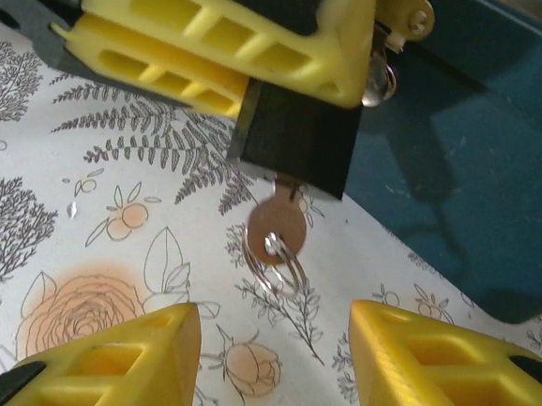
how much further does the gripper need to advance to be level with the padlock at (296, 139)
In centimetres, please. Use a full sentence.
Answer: Moving straight along its axis, the tool tip reaches the level of the padlock at (296, 139) after 0.7 centimetres.
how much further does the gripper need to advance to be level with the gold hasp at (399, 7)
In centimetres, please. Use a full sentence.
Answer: Moving straight along its axis, the tool tip reaches the level of the gold hasp at (399, 7) after 2.4 centimetres.
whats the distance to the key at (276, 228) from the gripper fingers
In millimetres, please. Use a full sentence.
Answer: Distance from the claw tips to the key at (276, 228) is estimated at 26 millimetres.
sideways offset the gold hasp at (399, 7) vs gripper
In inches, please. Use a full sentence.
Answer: Relative to the jaws, the side-to-side position of the gold hasp at (399, 7) is 1.1 inches right.
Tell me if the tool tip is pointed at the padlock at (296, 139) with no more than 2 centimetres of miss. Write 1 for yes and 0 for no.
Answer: 0
